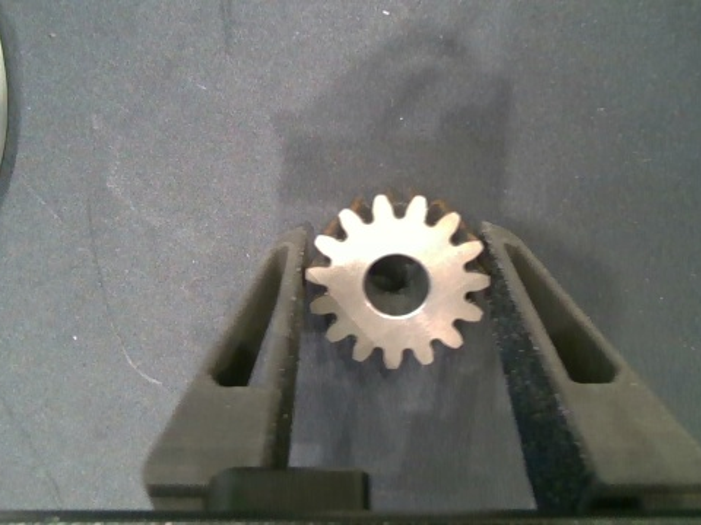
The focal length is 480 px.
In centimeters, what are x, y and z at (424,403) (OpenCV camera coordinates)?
(2.2, 4.3, 14.4)

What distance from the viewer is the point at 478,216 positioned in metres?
0.127

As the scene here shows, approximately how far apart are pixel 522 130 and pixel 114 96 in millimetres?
109

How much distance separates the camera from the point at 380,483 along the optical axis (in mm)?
153

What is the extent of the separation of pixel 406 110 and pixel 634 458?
0.299 feet

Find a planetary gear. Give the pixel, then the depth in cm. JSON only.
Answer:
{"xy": [395, 285], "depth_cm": 12.5}

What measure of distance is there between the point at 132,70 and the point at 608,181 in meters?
0.129

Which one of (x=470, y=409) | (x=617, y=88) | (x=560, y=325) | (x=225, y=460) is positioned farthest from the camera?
(x=470, y=409)

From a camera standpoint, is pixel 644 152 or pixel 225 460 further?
pixel 644 152

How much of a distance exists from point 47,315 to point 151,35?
0.091m

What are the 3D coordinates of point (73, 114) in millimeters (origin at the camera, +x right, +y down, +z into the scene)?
(-77, -41, 130)

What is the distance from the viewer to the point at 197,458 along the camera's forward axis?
65mm

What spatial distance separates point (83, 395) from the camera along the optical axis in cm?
15.4

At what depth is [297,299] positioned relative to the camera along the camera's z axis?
9.4 centimetres

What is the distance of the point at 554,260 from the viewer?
128 mm

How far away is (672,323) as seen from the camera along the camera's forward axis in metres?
0.130

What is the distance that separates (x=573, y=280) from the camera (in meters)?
0.129

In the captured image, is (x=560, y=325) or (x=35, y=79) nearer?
(x=560, y=325)
